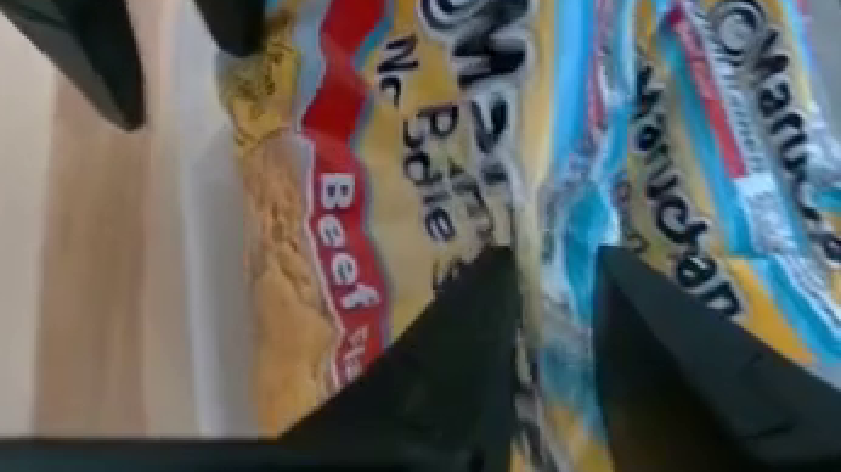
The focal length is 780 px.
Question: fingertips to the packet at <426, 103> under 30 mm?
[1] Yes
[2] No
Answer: [2]

